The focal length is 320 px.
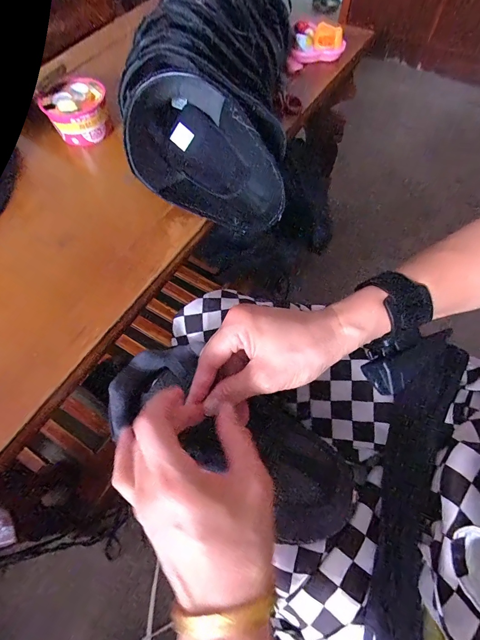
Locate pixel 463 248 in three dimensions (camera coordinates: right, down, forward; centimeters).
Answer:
(17.2, -5.5, 24.8)

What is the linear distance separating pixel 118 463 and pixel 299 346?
158 mm

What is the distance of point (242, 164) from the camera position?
0.461 m

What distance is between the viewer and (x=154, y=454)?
0.185 m

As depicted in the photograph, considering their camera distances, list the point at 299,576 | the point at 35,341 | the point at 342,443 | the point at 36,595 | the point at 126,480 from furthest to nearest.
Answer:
1. the point at 36,595
2. the point at 35,341
3. the point at 342,443
4. the point at 299,576
5. the point at 126,480

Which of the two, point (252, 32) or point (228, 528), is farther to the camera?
point (252, 32)

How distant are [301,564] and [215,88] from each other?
1.684 feet

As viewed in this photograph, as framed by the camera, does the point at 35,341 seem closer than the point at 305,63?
Yes

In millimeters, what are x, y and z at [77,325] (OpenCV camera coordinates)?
(-204, 7, 404)

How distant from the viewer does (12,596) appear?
596mm

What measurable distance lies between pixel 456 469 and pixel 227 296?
0.888 ft

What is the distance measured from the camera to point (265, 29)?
52.4 centimetres

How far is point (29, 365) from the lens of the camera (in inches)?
15.23

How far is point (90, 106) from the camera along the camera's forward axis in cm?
50.8

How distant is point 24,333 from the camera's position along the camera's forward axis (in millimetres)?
403

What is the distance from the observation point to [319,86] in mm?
688

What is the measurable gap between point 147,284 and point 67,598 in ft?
2.158

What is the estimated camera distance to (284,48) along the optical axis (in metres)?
0.617

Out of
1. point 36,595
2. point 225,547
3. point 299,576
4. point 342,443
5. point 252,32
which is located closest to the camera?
point 225,547

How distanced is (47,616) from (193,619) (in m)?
0.676

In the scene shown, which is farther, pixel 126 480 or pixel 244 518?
pixel 126 480

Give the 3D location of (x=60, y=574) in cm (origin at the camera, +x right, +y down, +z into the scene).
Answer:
(-35.7, 50.5, 63.9)

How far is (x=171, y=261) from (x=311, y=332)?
0.844 ft
